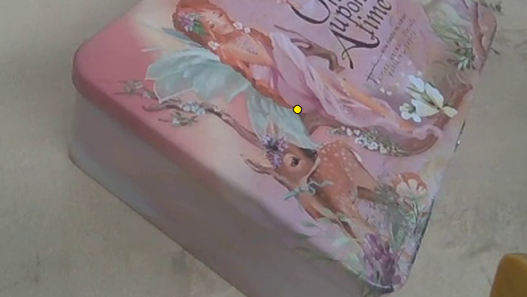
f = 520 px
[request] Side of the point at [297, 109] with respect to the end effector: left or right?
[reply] right
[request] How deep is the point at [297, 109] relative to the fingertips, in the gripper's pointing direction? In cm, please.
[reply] 15.8 cm
